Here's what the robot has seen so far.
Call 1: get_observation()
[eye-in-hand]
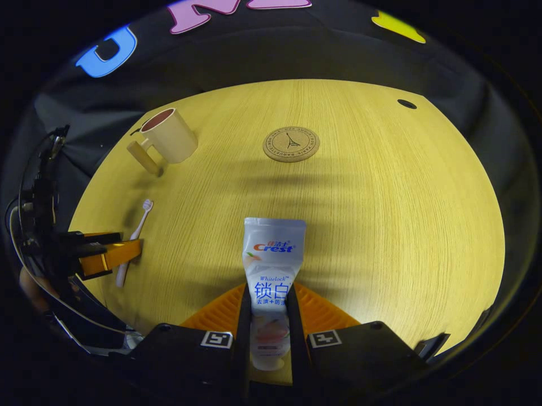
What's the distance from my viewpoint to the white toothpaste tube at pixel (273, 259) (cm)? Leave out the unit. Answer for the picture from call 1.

12.7

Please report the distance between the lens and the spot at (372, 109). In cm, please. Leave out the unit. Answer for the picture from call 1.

28.9

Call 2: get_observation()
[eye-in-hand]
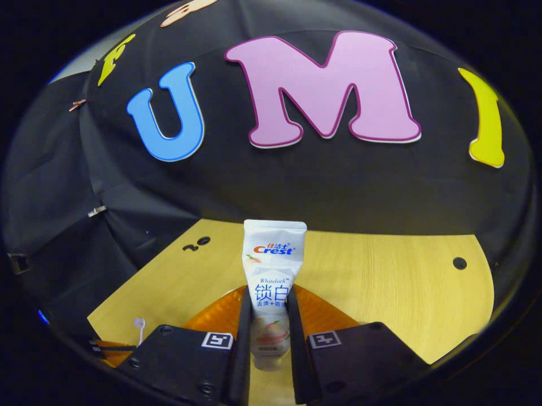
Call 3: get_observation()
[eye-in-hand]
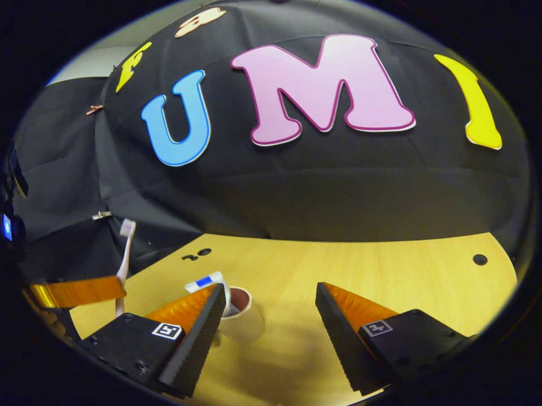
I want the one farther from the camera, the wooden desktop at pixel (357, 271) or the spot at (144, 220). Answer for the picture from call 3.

spot at (144, 220)

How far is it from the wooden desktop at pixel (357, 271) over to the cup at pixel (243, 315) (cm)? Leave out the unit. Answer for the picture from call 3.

26.6

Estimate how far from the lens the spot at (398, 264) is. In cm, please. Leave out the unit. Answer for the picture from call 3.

30.8

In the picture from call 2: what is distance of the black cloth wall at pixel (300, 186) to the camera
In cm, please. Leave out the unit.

43.5

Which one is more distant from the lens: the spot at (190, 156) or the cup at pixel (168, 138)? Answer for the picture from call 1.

spot at (190, 156)

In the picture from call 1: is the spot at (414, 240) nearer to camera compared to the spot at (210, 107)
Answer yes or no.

yes

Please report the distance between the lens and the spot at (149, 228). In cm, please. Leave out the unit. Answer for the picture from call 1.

24.2

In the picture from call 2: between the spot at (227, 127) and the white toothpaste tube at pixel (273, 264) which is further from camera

spot at (227, 127)

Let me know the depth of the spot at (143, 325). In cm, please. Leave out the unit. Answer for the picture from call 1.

15.7

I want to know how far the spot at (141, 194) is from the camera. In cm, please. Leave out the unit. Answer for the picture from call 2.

66.3

